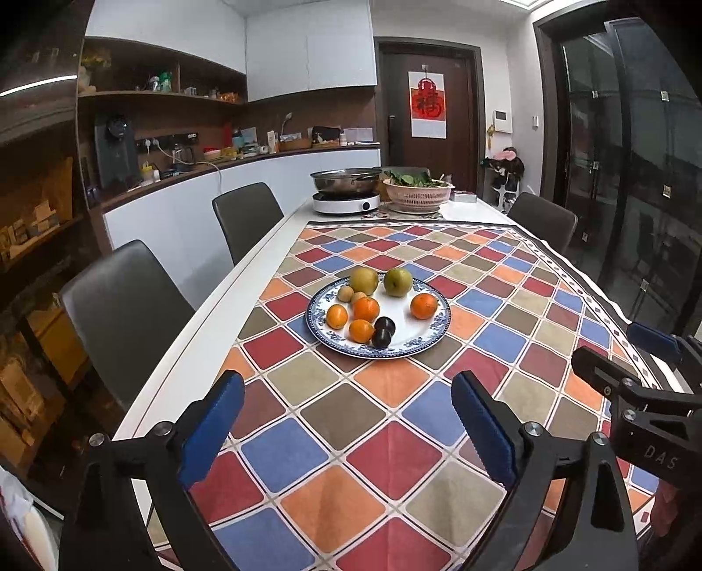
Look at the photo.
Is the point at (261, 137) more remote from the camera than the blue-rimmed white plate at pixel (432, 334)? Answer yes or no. yes
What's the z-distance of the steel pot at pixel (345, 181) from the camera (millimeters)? Depth: 857 mm.
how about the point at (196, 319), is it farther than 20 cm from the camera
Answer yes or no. yes
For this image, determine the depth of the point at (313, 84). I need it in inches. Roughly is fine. Roughly 61 in.
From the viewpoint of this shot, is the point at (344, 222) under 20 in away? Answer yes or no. no
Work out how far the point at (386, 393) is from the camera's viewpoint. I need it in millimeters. Looks like 292 mm.
